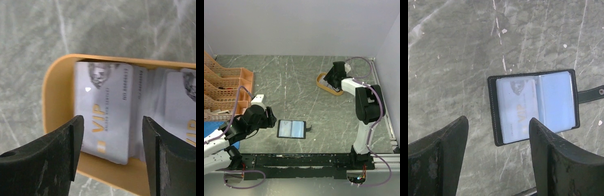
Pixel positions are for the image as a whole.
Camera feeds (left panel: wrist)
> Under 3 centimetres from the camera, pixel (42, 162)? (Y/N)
N.
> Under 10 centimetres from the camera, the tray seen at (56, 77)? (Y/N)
N.
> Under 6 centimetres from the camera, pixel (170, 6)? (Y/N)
N.
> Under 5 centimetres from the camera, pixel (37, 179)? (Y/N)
N.
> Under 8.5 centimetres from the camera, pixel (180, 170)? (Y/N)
Y.
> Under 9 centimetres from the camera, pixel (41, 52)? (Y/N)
N.
